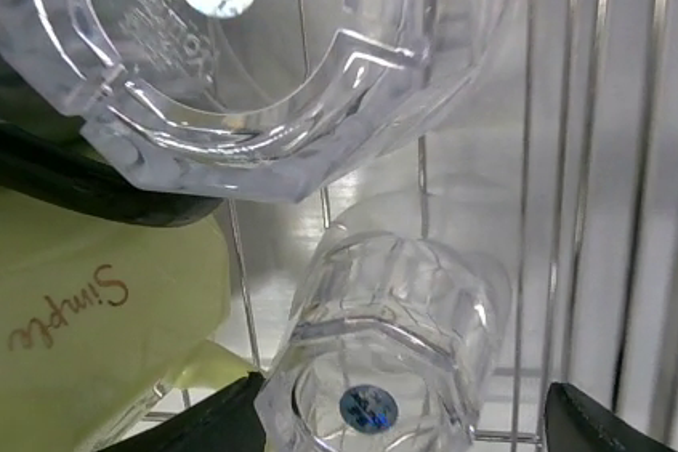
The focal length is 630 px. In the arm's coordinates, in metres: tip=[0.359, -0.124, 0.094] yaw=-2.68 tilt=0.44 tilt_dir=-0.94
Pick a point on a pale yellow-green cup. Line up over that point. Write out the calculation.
Pale yellow-green cup: pixel (64, 318)
Spot straight below the gripper: (405, 392)
Gap right in the image ≈ -0.073 m
Gap up in the image ≈ 0.022 m
Image right, in the arm's axes = (cos(yaw), sin(yaw)) = (cos(-2.68), sin(-2.68)) = (-0.895, -0.445)
Image up, in the arm's axes = (-sin(yaw), cos(yaw)) = (0.445, -0.895)
Move = gap right · image right + gap up · image up = -0.073 · (-0.895, -0.445) + 0.022 · (0.445, -0.895) = (0.075, 0.013) m
Goal = tip + move = (0.359, -0.124) + (0.075, 0.013) = (0.434, -0.111) m
Length of the move = √(0.075² + 0.013²) = 0.076 m
Already lined up (within 0.02 m)? 0.076 ≥ 0.02, so no
